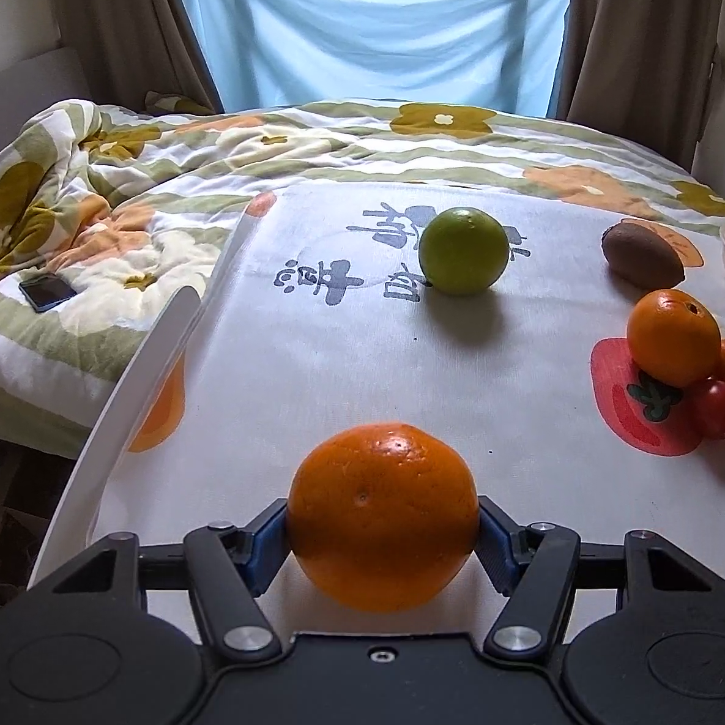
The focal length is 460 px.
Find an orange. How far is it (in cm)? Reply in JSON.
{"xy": [383, 519], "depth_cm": 11.6}
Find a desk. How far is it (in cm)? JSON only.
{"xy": [391, 360], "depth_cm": 22.9}
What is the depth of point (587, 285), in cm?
27.8
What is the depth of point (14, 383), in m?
0.486
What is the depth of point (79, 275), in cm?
62.0
